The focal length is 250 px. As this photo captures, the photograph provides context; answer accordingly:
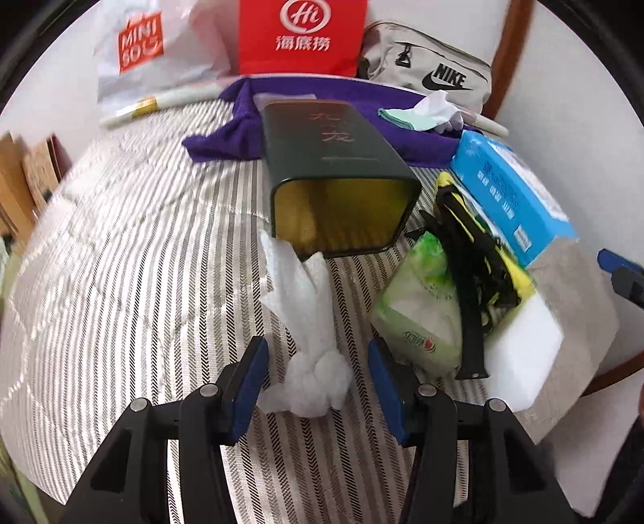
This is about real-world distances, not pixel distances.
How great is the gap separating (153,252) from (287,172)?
11.4 cm

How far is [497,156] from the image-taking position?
18.0 cm

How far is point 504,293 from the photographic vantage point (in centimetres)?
10.8

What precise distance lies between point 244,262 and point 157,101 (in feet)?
1.19

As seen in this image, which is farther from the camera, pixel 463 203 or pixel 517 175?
pixel 517 175

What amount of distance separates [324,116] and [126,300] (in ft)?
0.59

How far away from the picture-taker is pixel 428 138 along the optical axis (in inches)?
8.36

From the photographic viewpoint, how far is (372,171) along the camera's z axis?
0.358 feet

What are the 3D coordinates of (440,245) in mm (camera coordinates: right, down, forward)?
(79, -22, 144)

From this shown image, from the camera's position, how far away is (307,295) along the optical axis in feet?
0.41

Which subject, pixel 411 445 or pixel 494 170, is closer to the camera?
pixel 411 445

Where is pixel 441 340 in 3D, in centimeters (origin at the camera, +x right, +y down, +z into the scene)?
(6.2, 3.1, 11.1)

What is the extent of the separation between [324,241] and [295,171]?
5.0 centimetres

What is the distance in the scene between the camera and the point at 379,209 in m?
0.13

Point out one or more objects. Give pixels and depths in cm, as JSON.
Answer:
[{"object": "crumpled white tissue", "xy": [304, 323], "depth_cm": 12.1}, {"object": "dark green tin", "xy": [334, 161], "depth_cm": 11.0}, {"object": "striped bedcover", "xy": [121, 282], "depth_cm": 13.0}]

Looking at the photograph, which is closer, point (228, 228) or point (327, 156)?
point (327, 156)

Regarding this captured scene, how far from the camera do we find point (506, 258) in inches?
4.17

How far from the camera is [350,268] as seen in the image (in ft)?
0.51
